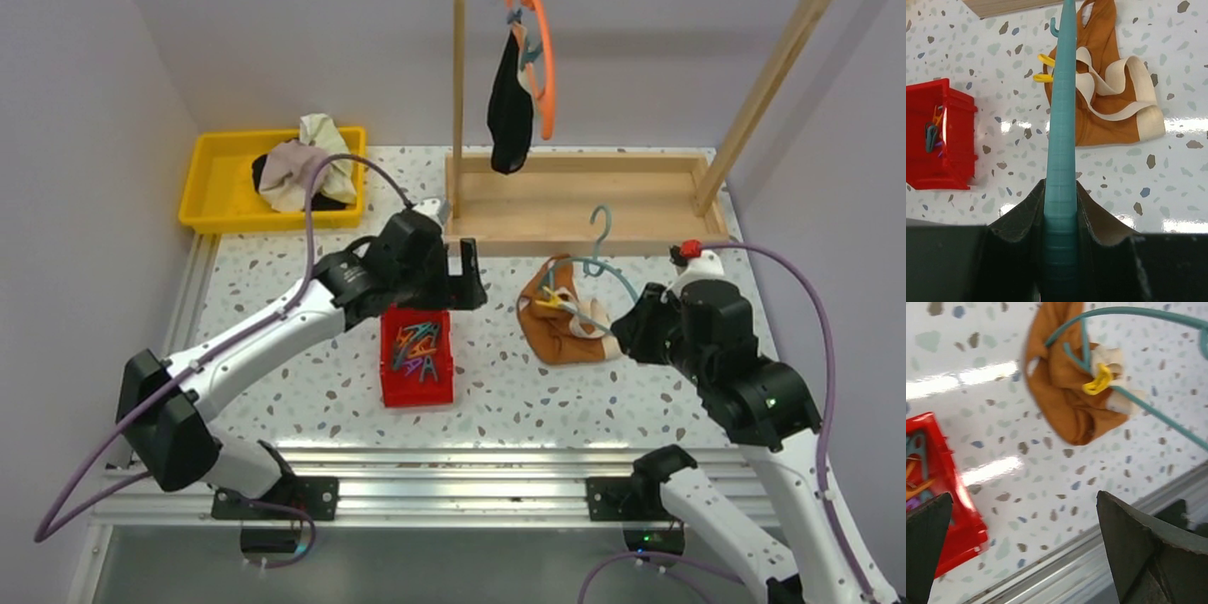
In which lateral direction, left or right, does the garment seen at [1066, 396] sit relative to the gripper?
right
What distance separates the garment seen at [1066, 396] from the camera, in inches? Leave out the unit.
14.5
